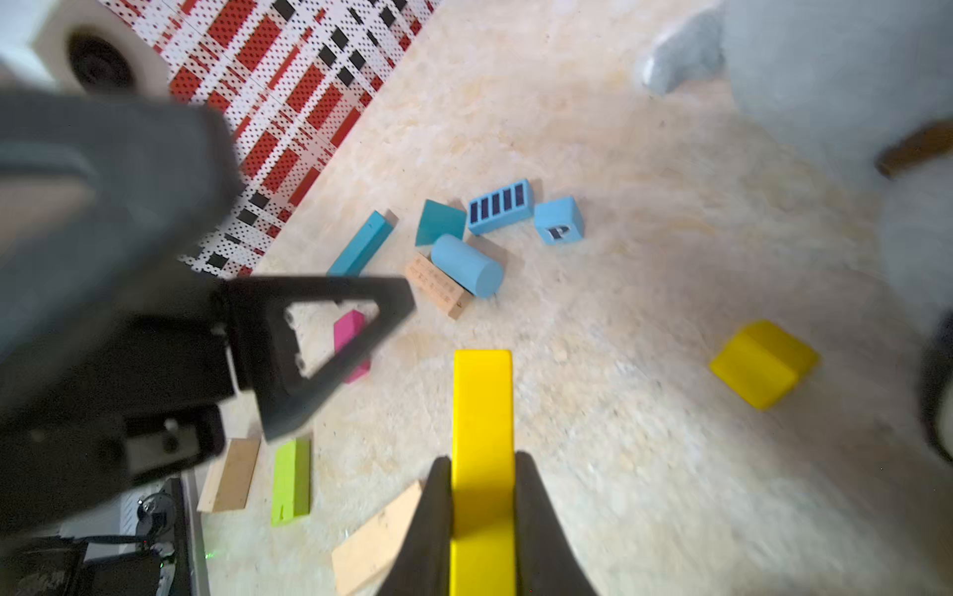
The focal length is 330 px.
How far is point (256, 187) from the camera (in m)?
0.52
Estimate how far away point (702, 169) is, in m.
0.22
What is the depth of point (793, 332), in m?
0.17
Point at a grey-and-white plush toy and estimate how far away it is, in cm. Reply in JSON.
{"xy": [839, 69], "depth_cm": 13.3}
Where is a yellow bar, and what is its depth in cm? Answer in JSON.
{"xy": [484, 460], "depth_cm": 8.6}
